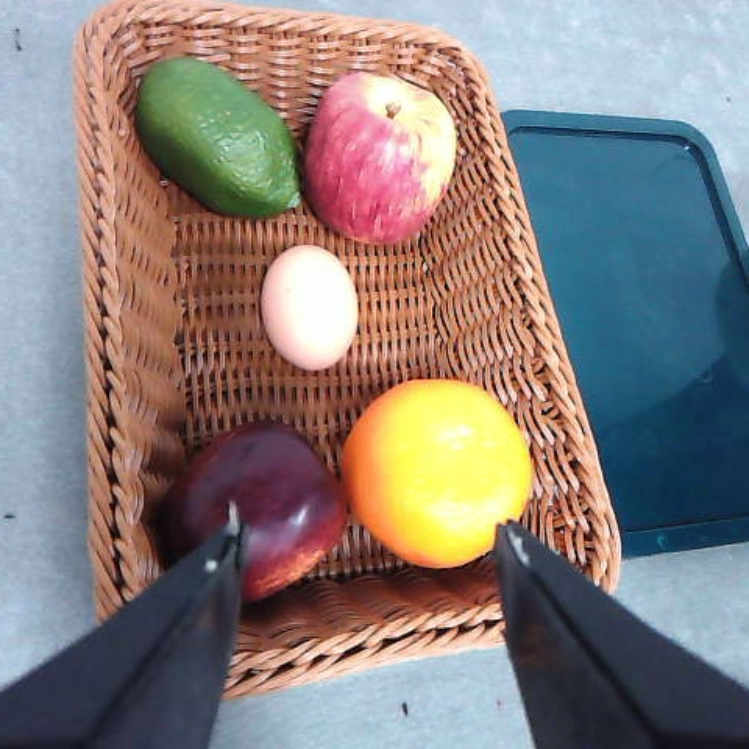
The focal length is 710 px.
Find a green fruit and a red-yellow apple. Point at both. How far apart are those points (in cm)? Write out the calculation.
Green fruit: at (212, 136), depth ≈ 31.2 cm
Red-yellow apple: at (383, 139), depth ≈ 31.1 cm
Gap in the image plane ≈ 7.5 cm
Depth gap = 31.2 - 31.1 = 0.1 cm
Total distance = √(gap in the image plane² + depth gap²) = √(7.5² + 0.1²) = 7.5 cm
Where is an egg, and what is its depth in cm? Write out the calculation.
Pixel: (306, 295)
Edges: (308, 245), (308, 370)
Apparent span = 370 - 245 = 125 px
Actual span ≈ 5.7 cm
Depth = focal length × actual span / apparent span = 710 × 5.7 / 125 = 32.4 cm
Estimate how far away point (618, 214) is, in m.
0.44
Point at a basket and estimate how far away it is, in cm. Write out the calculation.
Pixel: (186, 367)
Edges: (85, 311), (545, 284)
Apparent span = √((545 - 85)² + (311 - 284)²) = 461 px
Actual span ≈ 19.7 cm
Depth = focal length × actual span / apparent span = 710 × 19.7 / 461 = 30.3 cm
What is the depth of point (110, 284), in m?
0.27
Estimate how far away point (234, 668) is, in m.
0.23
